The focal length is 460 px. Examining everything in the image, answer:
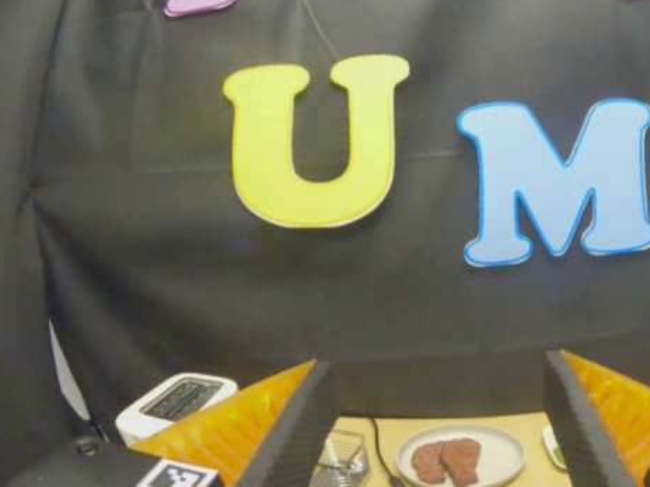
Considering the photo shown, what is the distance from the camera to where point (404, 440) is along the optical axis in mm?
799

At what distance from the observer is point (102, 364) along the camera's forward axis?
983 mm

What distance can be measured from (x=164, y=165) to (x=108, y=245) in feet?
0.816

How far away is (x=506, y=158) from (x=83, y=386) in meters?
1.188

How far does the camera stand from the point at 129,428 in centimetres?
58.1

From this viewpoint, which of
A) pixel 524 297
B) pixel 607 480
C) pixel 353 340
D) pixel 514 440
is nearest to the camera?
pixel 607 480

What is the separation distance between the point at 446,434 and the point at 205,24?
107.0 centimetres

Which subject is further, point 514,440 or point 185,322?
point 185,322

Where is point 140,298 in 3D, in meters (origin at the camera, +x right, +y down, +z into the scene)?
(-0.416, 0.152, 0.943)

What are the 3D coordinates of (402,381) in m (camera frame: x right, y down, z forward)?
(0.144, 0.325, 0.873)

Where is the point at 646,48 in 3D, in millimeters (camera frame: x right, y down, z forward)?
(638, -434, 647)

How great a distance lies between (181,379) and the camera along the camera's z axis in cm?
77.0

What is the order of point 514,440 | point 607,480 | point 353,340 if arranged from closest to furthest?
point 607,480 → point 514,440 → point 353,340

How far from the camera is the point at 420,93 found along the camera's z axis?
779mm

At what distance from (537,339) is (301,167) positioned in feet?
1.974

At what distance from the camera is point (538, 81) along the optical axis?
721 millimetres

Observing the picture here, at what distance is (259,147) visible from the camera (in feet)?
2.768

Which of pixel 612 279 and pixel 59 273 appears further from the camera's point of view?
pixel 59 273

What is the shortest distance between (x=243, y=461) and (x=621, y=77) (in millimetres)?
927

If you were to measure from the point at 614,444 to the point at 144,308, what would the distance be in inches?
38.93

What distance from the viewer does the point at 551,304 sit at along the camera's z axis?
78.4 centimetres

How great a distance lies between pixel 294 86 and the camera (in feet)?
2.694
